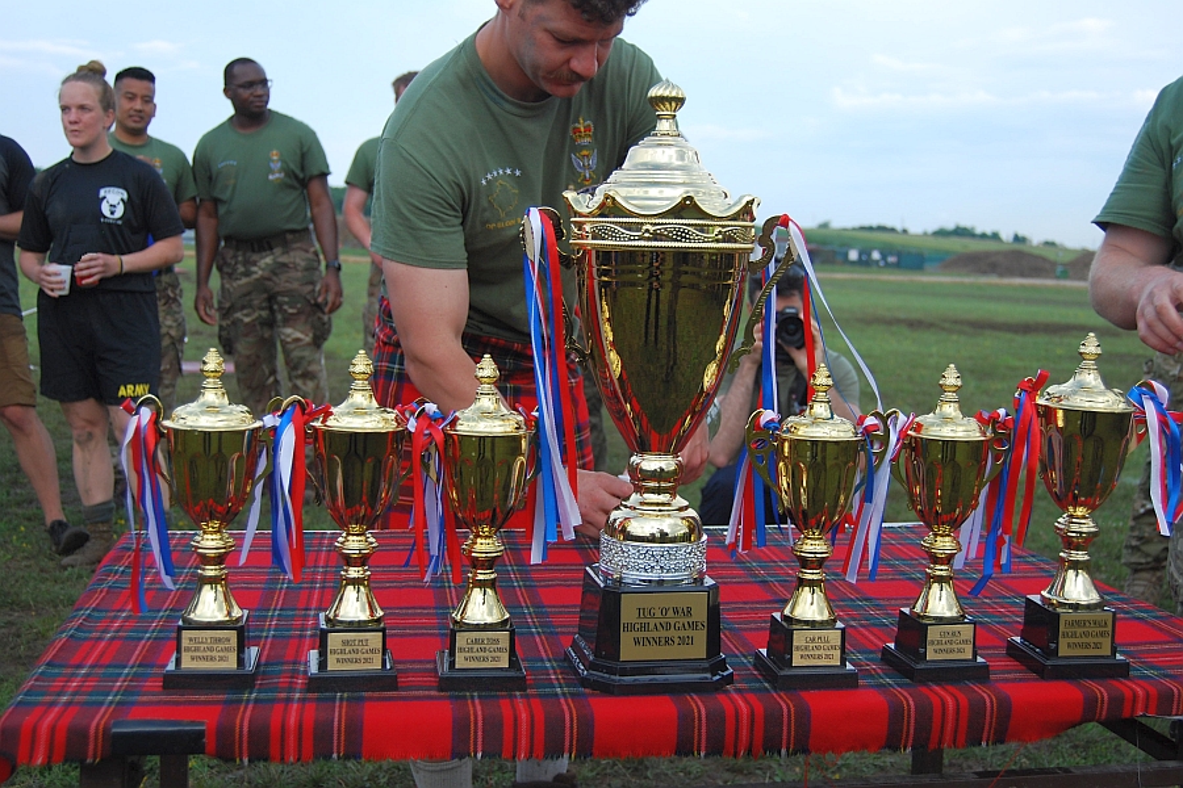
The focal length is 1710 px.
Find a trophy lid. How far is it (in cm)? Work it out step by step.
Location: (661, 174)
Opposite edges: (564, 192), (753, 197)
Span in the image = sqrt((753 - 564)^2 + (197 - 192)^2) = 189 px
Actual span ≈ 19.4 cm
Distance from the camera = focal length * actual span / span in the image = 1710 * 19.4 / 189 = 175.5 cm
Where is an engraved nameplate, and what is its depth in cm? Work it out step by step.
Location: (663, 627)
Opposite edges: (621, 629), (705, 623)
Span in the image = sqrt((705 - 621)^2 + (629 - 623)^2) = 84 px
Actual span ≈ 8.5 cm
Distance from the camera = focal length * actual span / span in the image = 1710 * 8.5 / 84 = 173.0 cm
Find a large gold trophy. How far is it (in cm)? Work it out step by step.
Location: (657, 397)
Opposite edges: (647, 691), (668, 87)
Span in the image = sqrt((668 - 647)^2 + (691 - 87)^2) = 604 px
Actual span ≈ 61.8 cm
Distance from the camera = focal length * actual span / span in the image = 1710 * 61.8 / 604 = 175.0 cm
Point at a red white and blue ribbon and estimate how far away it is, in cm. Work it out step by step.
Location: (550, 392)
Opposite edges: (534, 208), (544, 557)
Span in the image = sqrt((544 - 534)^2 + (557 - 208)^2) = 349 px
Actual span ≈ 37.5 cm
Distance from the camera = focal length * actual span / span in the image = 1710 * 37.5 / 349 = 183.7 cm
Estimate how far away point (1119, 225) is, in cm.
245.8
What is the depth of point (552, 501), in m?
1.823
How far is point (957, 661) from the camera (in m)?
1.758
